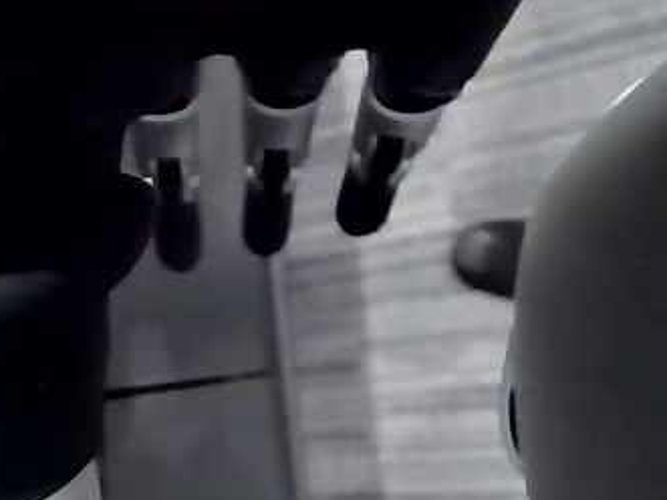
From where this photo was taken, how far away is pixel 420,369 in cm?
63.1 centimeters
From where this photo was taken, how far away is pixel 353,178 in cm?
16.8 centimeters
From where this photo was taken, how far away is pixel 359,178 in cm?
16.7 centimeters
